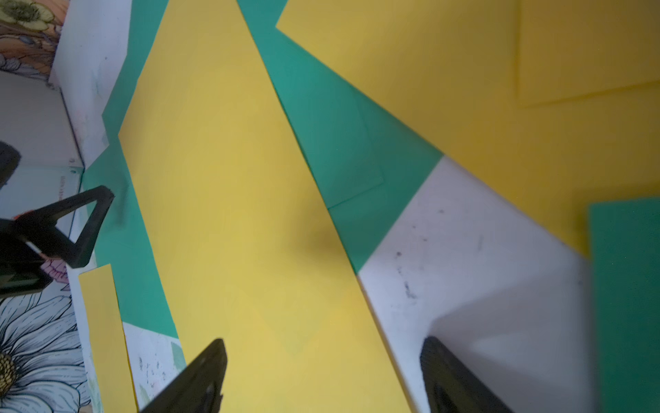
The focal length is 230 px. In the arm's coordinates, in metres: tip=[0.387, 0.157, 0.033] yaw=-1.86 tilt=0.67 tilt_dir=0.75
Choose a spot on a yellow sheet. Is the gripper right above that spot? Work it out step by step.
Yellow sheet: pixel (242, 214)
Where the gripper would land: (355, 316)
Error right in the image ≈ -0.086 m
Error up in the image ≈ 0.042 m
Image right, in the arm's axes = (cos(yaw), sin(yaw)) = (cos(-1.86), sin(-1.86)) = (-0.285, -0.958)
Image up, in the arm's axes = (-sin(yaw), cos(yaw)) = (0.958, -0.285)
Move = error right · image right + error up · image up = -0.086 · (-0.285, -0.958) + 0.042 · (0.958, -0.285) = (0.065, 0.070) m
Goal = tip + move = (0.387, 0.157) + (0.065, 0.070) = (0.452, 0.227) m
Length of the move = √(0.065² + 0.070²) = 0.096 m
Lined up (within 0.02 m)? 0.096 ≥ 0.02, so no
